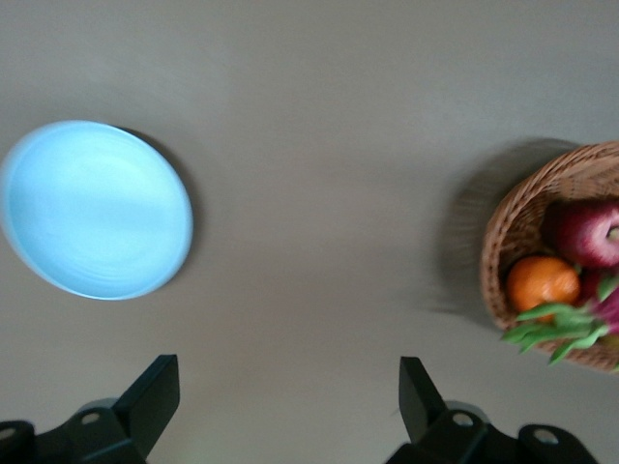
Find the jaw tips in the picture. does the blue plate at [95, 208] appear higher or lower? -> higher
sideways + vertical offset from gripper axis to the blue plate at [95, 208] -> left by 235mm, up by 71mm
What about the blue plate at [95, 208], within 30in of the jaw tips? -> yep
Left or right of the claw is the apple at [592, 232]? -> right
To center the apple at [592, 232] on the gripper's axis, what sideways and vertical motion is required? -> right by 283mm, up by 48mm
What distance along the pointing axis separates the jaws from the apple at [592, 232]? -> 204mm
